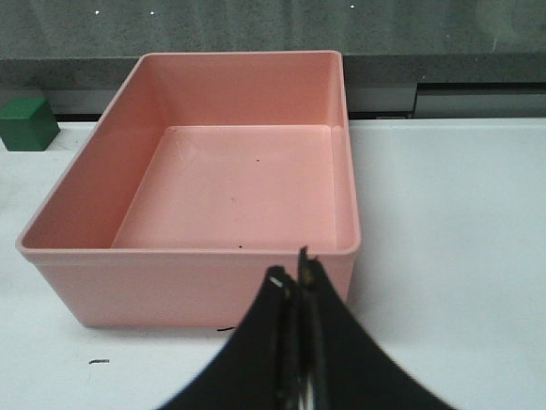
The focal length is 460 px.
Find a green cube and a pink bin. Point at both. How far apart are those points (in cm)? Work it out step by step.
Green cube: at (25, 125), depth ≈ 56.1 cm
Pink bin: at (213, 169), depth ≈ 53.8 cm
Gap in the image plane ≈ 23.5 cm
Depth gap = 56.1 - 53.8 = 2.3 cm
Distance = sqrt(gap in the image plane^2 + depth gap^2) = sqrt(23.5^2 + 2.3^2) = 23.6 cm
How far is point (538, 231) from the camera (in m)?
0.450
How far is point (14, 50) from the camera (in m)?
0.599
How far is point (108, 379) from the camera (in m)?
0.349
